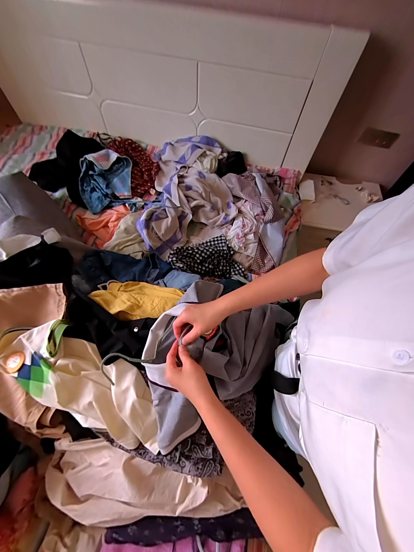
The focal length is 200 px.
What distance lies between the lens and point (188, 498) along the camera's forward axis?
0.478 meters

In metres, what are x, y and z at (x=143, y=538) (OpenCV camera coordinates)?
(-0.148, 0.612, 0.475)

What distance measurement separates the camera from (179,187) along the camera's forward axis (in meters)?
0.983

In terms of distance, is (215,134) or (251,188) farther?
(215,134)

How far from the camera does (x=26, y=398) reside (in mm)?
533

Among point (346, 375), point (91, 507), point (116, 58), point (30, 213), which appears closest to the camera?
point (346, 375)

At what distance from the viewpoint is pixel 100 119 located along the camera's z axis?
116.5 centimetres

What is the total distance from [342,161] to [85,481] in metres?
1.678

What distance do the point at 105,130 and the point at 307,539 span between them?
1.706 m

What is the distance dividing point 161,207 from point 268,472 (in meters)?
0.909

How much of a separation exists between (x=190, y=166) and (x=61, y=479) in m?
1.275

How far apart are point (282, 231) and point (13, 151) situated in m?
1.569

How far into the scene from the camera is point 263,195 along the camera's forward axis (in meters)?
0.972

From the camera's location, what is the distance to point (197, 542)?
0.503m

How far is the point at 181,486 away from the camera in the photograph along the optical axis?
493 mm

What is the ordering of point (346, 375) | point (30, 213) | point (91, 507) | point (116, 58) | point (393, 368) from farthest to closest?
point (116, 58)
point (30, 213)
point (91, 507)
point (346, 375)
point (393, 368)

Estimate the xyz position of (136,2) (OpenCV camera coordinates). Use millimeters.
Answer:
(-287, -1119, 833)

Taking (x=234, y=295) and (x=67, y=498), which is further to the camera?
(x=67, y=498)

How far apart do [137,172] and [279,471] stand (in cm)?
123.7

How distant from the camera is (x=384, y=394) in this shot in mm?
165

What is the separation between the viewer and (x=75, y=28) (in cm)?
86.4

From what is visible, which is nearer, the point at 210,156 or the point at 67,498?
the point at 67,498

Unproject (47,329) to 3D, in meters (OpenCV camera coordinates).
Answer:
(-0.445, 0.148, 0.569)
